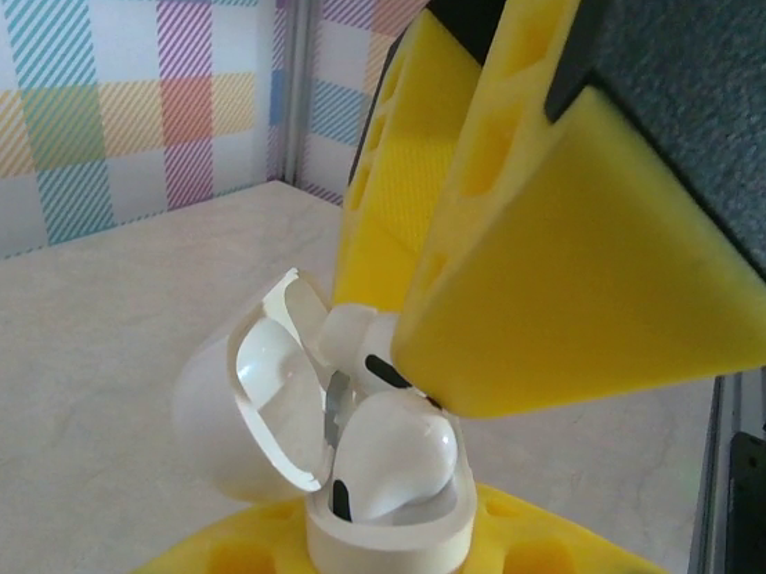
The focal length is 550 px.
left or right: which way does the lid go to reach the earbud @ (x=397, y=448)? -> right
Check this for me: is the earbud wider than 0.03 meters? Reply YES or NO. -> NO
